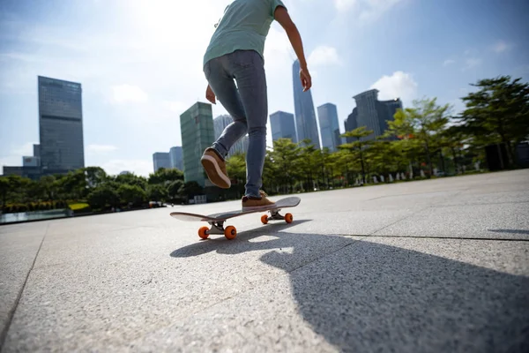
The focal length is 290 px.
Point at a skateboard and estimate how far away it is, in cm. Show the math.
Pixel: (227, 215)
Edges: (171, 216), (298, 204)
Apparent span = √((298 - 171)² + (216 - 204)²) = 128 px
Physical span ≈ 70.3 cm
Distance from the camera = focal length · physical span / apparent span = 290 · 70.3 / 128 = 159.3 cm
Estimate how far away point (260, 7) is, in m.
1.75
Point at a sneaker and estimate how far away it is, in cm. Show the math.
Pixel: (215, 168)
Edges: (206, 148), (226, 188)
Apparent span = √((226 - 206)² + (188 - 148)²) = 45 px
Physical span ≈ 25.5 cm
Distance from the camera = focal length · physical span / apparent span = 290 · 25.5 / 45 = 164.3 cm
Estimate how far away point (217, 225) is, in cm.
162.1
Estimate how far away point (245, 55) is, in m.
1.66
